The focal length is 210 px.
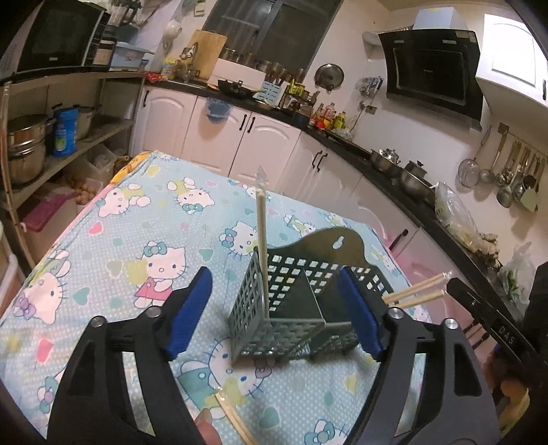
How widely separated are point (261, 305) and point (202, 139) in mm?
1474

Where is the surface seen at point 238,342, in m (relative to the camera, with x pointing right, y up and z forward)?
(-0.037, -0.129, 0.189)

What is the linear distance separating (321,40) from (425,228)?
80.65 inches

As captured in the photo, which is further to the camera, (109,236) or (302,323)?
(109,236)

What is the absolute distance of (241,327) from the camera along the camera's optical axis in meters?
0.187

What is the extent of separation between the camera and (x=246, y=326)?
0.176m

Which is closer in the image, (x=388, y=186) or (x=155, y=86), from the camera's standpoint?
(x=388, y=186)

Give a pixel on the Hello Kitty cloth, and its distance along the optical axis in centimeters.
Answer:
[144, 240], 27.9 centimeters

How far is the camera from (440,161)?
93.9 centimetres

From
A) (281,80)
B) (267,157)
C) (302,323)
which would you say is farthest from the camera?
(281,80)

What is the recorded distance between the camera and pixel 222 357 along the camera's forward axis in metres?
0.194

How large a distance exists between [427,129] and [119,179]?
159.2 cm

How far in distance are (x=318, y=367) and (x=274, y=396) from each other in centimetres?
7.5

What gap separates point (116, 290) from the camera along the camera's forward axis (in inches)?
7.62

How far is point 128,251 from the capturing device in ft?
0.816

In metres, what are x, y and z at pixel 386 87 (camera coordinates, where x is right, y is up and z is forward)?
(0.949, 1.097, 1.338)

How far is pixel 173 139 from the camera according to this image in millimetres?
1326

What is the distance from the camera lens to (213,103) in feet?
3.996
